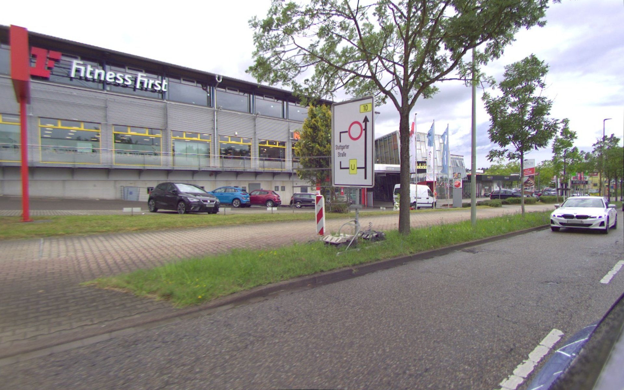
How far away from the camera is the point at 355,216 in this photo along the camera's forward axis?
1580 cm

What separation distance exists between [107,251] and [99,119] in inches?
792

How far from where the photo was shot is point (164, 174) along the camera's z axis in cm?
2586

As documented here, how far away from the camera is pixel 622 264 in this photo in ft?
22.6

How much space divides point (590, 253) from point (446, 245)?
3367 mm

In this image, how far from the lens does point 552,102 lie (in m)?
14.7

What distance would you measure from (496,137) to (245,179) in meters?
21.2

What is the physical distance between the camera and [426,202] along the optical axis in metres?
31.7

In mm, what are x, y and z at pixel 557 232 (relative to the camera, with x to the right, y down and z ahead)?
(9938, 1562, 12832)

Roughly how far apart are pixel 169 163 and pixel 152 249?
20555 mm

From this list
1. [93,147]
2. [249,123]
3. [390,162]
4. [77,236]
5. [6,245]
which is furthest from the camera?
[390,162]

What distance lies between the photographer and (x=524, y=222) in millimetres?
13811

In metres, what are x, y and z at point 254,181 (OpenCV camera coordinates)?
(-5.13, -0.92, 31.34)

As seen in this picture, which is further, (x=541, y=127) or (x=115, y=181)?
(x=115, y=181)

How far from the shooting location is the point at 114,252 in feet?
22.6

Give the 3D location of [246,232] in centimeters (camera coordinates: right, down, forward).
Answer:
(-192, 124, 1006)

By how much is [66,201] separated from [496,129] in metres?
23.8

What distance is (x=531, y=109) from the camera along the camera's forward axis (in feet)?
51.2

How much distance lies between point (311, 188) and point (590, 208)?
12.1 metres

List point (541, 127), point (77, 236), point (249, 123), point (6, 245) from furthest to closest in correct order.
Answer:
point (249, 123) → point (541, 127) → point (77, 236) → point (6, 245)

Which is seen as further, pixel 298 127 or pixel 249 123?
pixel 249 123

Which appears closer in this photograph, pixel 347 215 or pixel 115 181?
pixel 347 215

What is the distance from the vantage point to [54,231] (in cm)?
875
